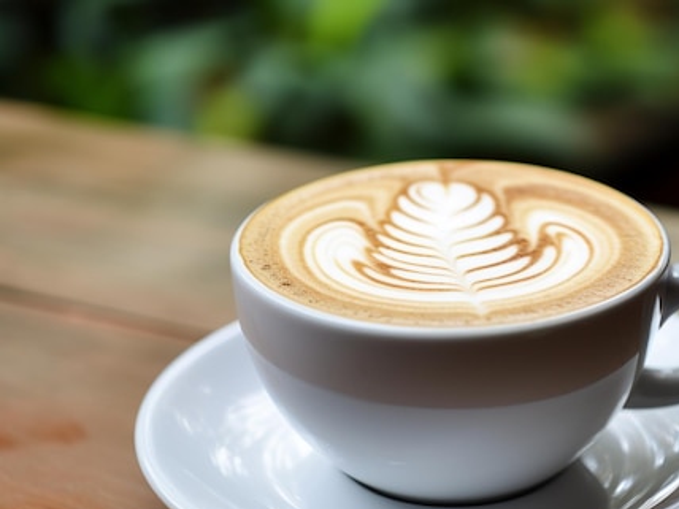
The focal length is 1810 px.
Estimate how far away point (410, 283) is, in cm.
43.6
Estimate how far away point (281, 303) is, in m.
0.423
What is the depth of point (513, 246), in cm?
45.9
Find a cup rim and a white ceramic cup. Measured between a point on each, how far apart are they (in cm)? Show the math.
Cup rim: pixel (448, 332), depth ≈ 40.6 cm
White ceramic cup: pixel (478, 384), depth ≈ 41.4 cm
Difference across the image ≈ 1.4 cm
Depth difference = 41.4 - 40.6 = 0.8 cm
Total distance = √(difference across the image² + depth difference²) = √(1.4² + 0.8²) = 1.6 cm
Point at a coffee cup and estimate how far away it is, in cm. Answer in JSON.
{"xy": [468, 322], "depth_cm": 41.4}
